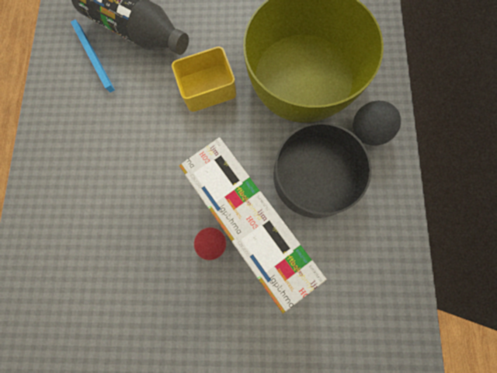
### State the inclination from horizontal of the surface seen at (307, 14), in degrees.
78

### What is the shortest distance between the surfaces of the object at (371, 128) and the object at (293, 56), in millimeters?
12

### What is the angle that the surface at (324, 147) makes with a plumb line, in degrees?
90

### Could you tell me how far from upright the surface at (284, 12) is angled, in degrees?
9

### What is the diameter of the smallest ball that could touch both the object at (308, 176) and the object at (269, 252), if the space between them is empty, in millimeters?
28

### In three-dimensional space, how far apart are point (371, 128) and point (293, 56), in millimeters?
164

